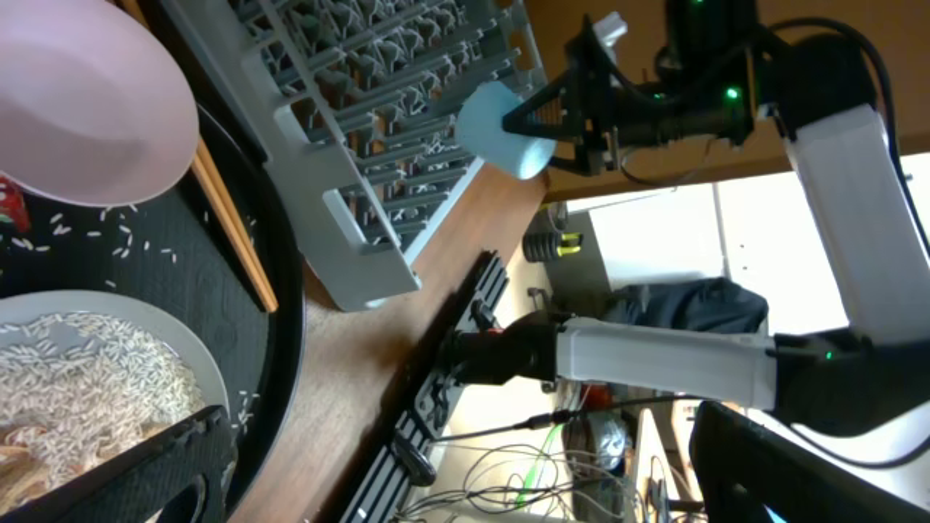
**Question:** What left-right shift would put the TCP in line with the round black tray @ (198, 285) in inches?
**Answer:** left: 8 in

**Question:** am i left of the plate @ (23, 307)
**Answer:** no

**Question:** Looking down the gripper's axis, how far ahead of the tips is the round black tray in inches?
**Answer:** about 9 in

**Question:** How much reach is still needed along the approach axis to get level with the plate @ (23, 307) in inches?
**Answer:** about 5 in

